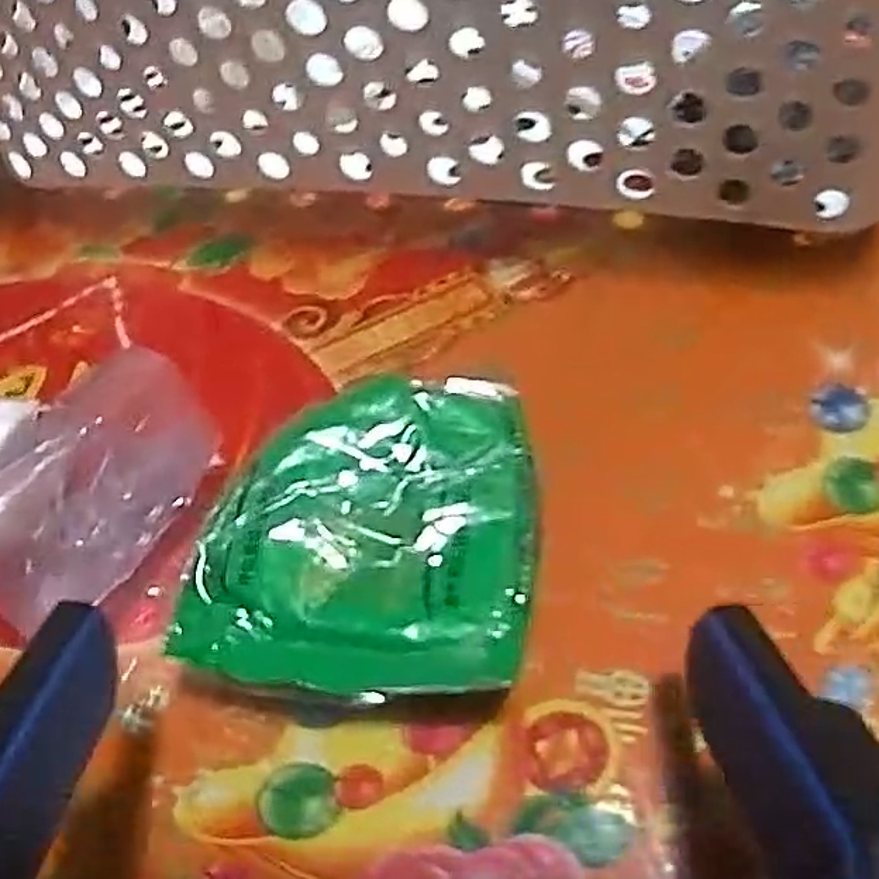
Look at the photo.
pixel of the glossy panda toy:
Glossy panda toy not found
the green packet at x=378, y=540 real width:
5.7 cm
